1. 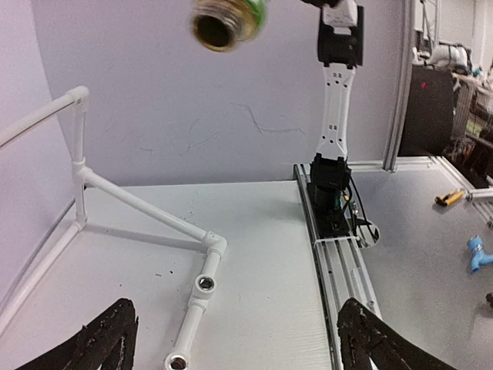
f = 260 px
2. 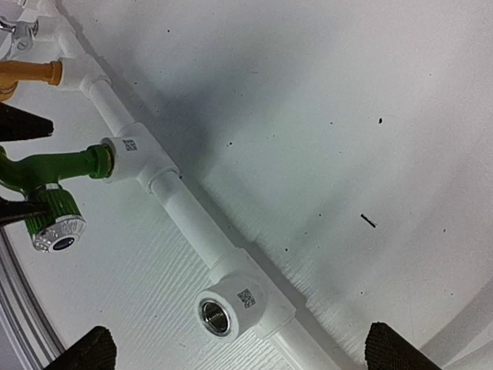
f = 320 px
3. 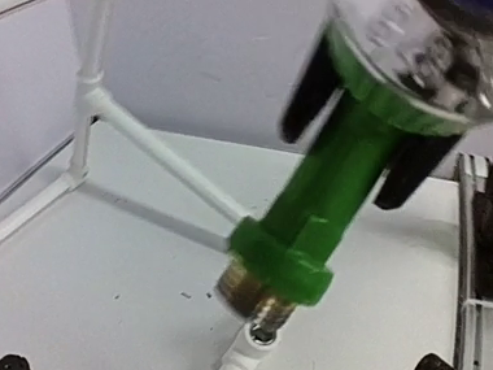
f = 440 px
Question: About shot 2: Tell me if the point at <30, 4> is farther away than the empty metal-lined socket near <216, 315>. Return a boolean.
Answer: True

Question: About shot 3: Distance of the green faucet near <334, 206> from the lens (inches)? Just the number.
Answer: 4.1

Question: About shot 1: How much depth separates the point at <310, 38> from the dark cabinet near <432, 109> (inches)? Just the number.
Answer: 25.0

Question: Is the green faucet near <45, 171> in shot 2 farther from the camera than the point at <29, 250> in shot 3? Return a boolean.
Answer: False

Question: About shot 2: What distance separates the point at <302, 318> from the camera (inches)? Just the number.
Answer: 8.7

